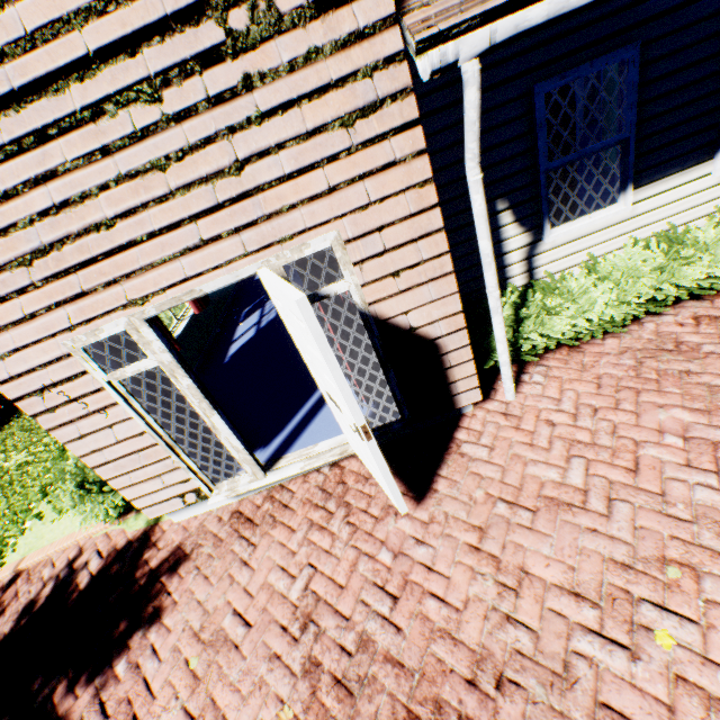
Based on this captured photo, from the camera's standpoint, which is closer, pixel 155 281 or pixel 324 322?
pixel 155 281

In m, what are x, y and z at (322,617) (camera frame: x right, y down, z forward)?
(-0.31, 2.14, 3.00)

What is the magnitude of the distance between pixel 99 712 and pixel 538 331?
5.54 metres

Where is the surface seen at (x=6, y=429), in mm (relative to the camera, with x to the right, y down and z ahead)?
(-11725, 2293, 11930)

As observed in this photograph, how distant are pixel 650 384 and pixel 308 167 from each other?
378cm

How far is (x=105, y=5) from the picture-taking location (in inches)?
81.0

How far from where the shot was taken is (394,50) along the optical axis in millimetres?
2326

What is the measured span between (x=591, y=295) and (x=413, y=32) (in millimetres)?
3270

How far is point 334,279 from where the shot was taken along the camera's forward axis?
3.43 meters

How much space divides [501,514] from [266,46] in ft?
12.6

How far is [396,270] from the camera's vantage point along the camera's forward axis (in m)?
3.09

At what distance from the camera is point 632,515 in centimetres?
275

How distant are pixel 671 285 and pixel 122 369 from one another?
5828 millimetres

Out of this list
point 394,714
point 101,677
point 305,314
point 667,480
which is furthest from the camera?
point 101,677

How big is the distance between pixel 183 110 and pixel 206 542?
416 centimetres

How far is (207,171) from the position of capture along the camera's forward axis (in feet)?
8.34

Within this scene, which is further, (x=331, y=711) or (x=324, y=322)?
(x=324, y=322)

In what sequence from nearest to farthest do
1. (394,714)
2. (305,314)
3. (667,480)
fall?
(305,314)
(394,714)
(667,480)

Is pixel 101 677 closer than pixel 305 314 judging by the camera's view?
No

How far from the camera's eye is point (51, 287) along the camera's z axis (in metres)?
2.81

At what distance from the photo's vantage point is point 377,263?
304 centimetres

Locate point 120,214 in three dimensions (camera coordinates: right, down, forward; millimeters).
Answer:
(-1734, -1057, 2611)

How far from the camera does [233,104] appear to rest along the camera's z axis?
7.76ft
